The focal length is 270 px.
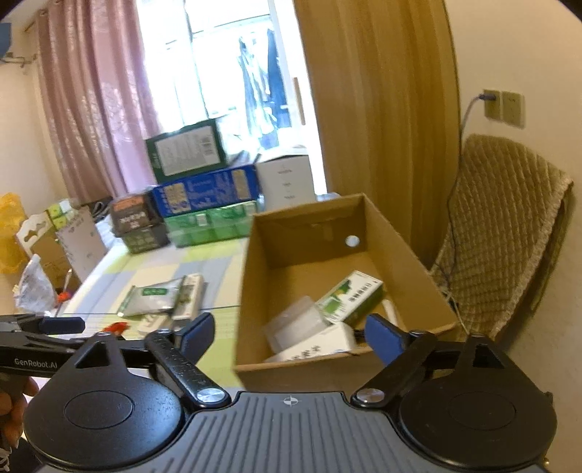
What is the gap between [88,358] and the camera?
6.6 cm

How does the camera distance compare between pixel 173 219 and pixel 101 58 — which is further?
pixel 101 58

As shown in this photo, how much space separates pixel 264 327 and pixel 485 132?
0.813 meters

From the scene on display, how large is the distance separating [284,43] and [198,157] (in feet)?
3.673

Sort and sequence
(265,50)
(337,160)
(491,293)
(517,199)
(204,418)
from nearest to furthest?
(204,418) < (517,199) < (491,293) < (337,160) < (265,50)

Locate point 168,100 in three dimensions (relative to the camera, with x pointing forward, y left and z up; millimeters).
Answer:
(1457, 793, 990)

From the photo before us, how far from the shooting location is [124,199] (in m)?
0.671

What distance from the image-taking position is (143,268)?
2.221 feet

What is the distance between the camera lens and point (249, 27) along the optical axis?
1.642m

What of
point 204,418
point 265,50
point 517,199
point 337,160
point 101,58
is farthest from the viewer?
point 265,50

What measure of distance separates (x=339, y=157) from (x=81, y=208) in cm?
151.0

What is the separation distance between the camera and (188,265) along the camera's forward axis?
649mm

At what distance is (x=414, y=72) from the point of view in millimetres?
642

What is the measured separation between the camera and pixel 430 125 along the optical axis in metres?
0.733

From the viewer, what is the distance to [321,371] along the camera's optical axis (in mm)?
224

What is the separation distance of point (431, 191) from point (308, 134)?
1.720 ft

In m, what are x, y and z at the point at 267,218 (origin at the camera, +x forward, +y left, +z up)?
(0.500, 0.041, 0.062)

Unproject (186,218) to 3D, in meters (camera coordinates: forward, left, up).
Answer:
(0.678, 0.271, 0.087)

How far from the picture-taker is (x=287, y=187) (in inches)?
25.75

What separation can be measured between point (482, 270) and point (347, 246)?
46.2 cm

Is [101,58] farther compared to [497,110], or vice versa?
[101,58]

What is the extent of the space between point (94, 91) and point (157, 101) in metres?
0.517

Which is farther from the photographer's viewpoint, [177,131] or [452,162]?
[452,162]
